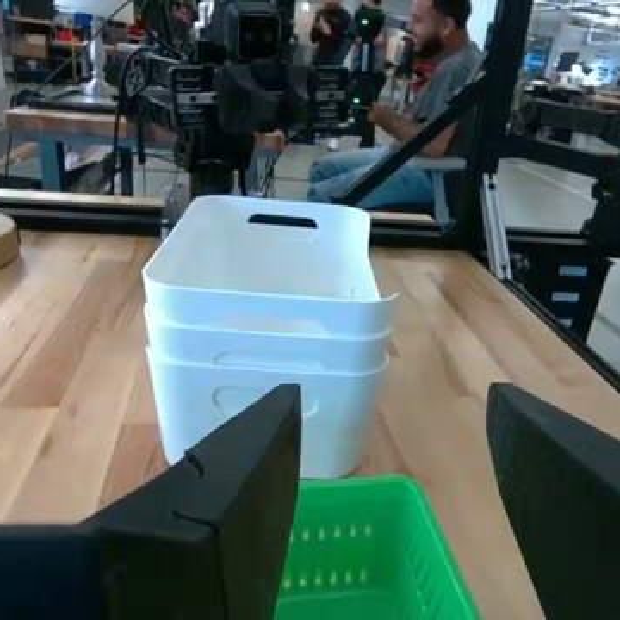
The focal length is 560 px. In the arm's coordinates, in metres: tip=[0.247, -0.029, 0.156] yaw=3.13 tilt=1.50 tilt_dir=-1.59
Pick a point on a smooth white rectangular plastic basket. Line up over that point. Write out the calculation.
Smooth white rectangular plastic basket: at (193, 345)
Spot straight below the gripper: below the image
Error right in the image ≈ -0.084 m
Error up in the image ≈ 0.165 m
Image right, in the arm's axes = (cos(yaw), sin(yaw)) = (cos(3.13), sin(3.13)) = (-1.000, 0.012)
Image up, in the arm's axes = (-sin(yaw), cos(yaw)) = (-0.012, -1.000)
Move = error right × image right + error up × image up = -0.084 × (-1.000, 0.012) + 0.165 × (-0.012, -1.000) = (0.082, -0.166) m
New position = tip + move = (0.247, -0.029) + (0.082, -0.166) = (0.329, -0.195) m
Length of the move = √(0.082² + (-0.166)²) = 0.185 m
Already lined up (within 0.02 m)? 0.185 ≥ 0.02, so no
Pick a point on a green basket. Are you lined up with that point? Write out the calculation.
Green basket: at (372, 569)
Spot straight below the gripper: below the image
Error right in the image ≈ 0.017 m
Error up in the image ≈ 0.095 m
Image right, in the arm's axes = (cos(yaw), sin(yaw)) = (cos(3.13), sin(3.13)) = (-1.000, 0.012)
Image up, in the arm's axes = (-sin(yaw), cos(yaw)) = (-0.012, -1.000)
Move = error right × image right + error up × image up = 0.017 × (-1.000, 0.012) + 0.095 × (-0.012, -1.000) = (-0.018, -0.095) m
New position = tip + move = (0.247, -0.029) + (-0.018, -0.095) = (0.229, -0.124) m
Length of the move = √((-0.018)² + (-0.095)²) = 0.097 m
Lined up (within 0.02 m)? 0.097 ≥ 0.02, so no
